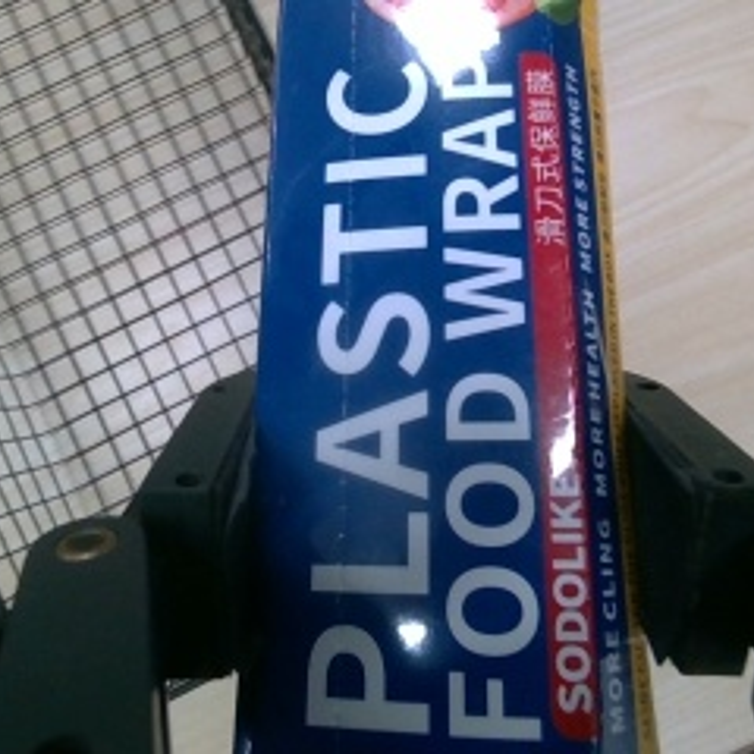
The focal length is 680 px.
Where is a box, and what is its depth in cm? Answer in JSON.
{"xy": [450, 636], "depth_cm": 7.7}
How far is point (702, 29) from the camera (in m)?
0.291
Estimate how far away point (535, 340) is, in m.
0.084
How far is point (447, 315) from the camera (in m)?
0.086
